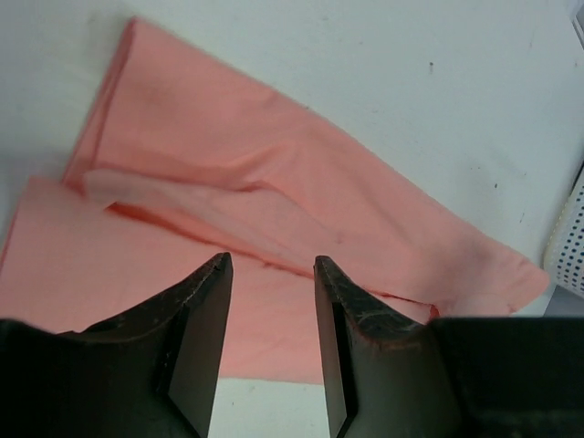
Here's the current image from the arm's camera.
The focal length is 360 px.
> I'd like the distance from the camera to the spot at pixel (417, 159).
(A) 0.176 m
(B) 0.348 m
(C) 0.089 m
B
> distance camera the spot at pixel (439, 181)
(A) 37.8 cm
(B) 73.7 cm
A
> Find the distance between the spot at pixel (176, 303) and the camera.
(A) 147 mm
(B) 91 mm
B
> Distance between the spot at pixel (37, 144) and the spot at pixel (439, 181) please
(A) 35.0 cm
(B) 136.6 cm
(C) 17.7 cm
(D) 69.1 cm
A
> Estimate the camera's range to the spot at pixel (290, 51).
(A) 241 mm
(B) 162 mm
A
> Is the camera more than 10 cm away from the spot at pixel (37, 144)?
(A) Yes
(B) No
A
